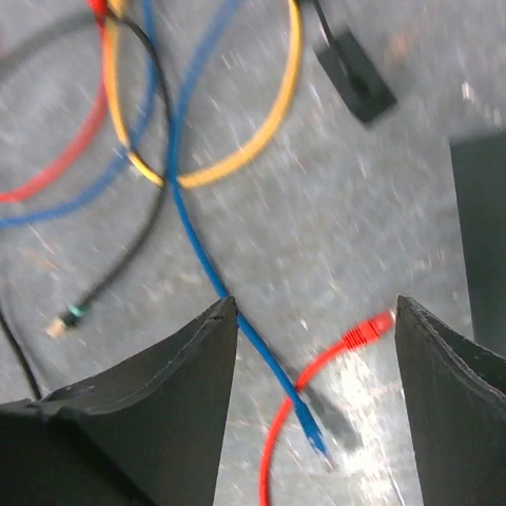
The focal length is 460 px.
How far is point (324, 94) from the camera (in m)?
0.313
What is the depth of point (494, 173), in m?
0.253
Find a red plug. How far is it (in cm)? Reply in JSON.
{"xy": [364, 334], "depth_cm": 28.8}
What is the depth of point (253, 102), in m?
0.336
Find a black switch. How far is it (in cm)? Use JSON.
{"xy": [357, 81], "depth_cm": 25.5}
